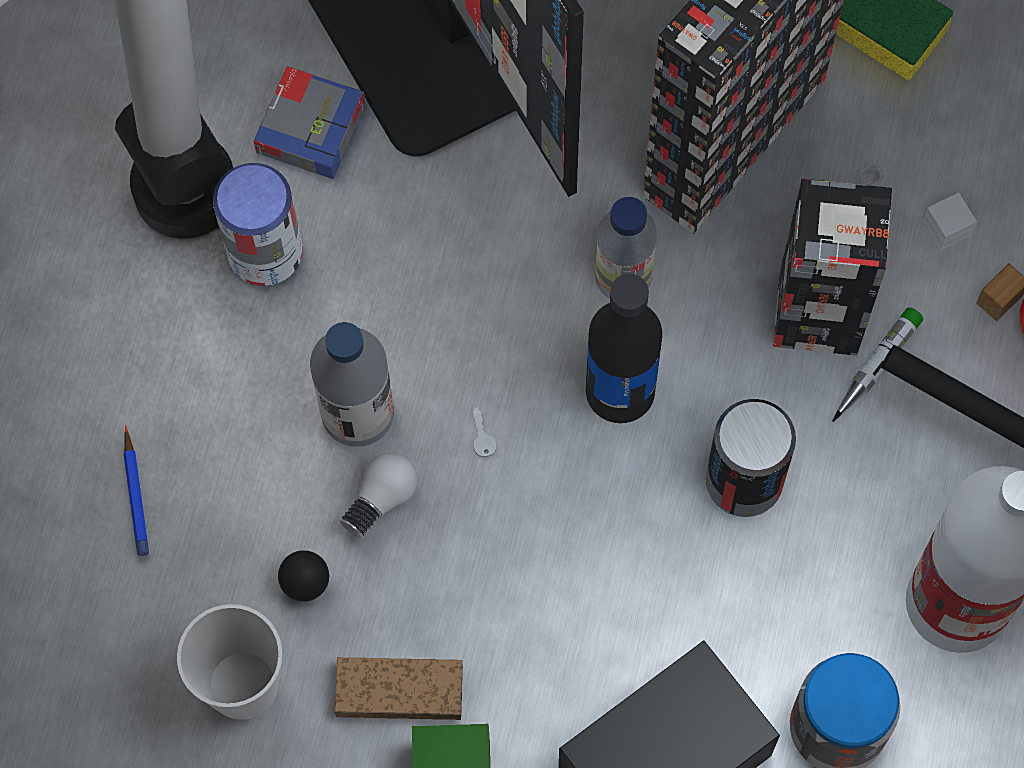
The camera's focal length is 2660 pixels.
How far into the scene is the block at [1002, 292], counting from the camera?
Options: 12.0 m | 6.9 m | 4.0 m | 2.3 m
2.3 m
What distance separates the ball at [303, 576] from the camera?
Options: 1.2 m | 0.7 m | 3.9 m | 2.2 m
2.2 m
What's the camera's distance to pixel [898, 10]?
Options: 2.4 m | 0.6 m | 1.1 m | 4.9 m
2.4 m
Say the depth of the can at [258, 223].
Options: 3.3 m | 2.2 m
2.2 m
